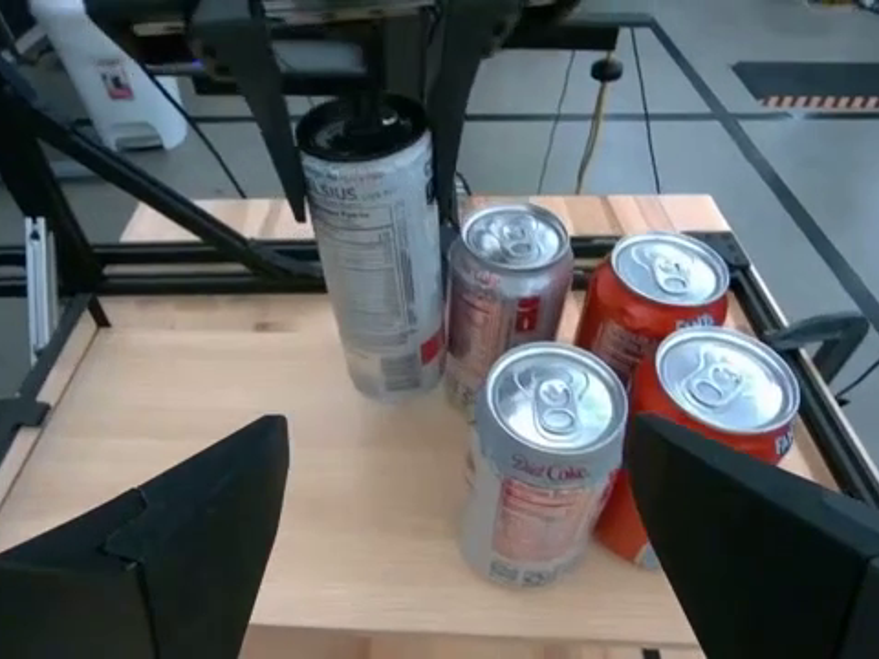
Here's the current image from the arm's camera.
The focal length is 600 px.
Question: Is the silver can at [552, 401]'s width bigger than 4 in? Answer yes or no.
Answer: No.

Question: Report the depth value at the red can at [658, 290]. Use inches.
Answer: 11.2 in.

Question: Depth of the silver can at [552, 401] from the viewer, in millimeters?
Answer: 237 mm.

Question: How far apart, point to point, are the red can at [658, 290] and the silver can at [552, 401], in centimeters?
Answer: 9.1 cm.

